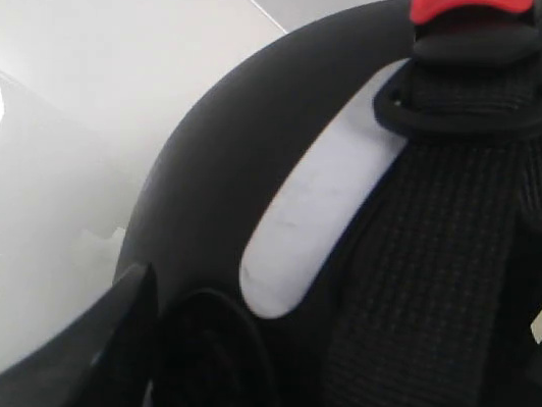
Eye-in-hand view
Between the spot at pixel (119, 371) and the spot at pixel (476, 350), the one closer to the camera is the spot at pixel (476, 350).
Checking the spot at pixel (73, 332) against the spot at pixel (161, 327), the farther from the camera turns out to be the spot at pixel (161, 327).
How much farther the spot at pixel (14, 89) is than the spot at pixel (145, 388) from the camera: 28 centimeters.
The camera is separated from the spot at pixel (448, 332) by 7 centimeters.
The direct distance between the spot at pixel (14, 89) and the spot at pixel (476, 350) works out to 41 centimeters.
